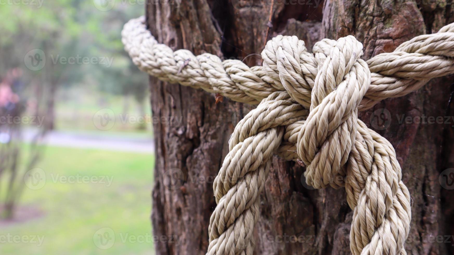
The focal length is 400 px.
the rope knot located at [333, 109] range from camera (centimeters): 30.4
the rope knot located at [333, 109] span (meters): 0.120
